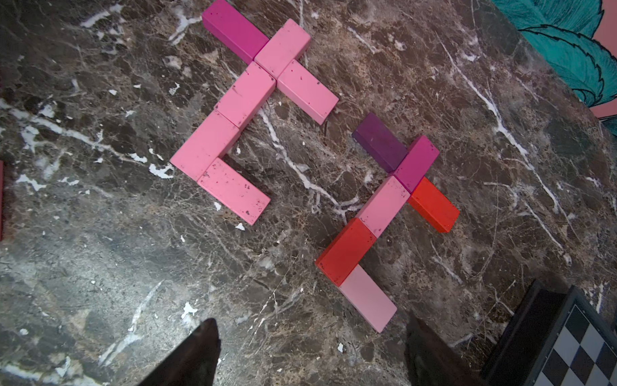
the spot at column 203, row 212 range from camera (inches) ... 8.4
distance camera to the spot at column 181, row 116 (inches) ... 8.7
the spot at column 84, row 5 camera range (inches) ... 8.5
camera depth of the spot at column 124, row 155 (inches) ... 8.1
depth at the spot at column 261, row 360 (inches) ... 8.1
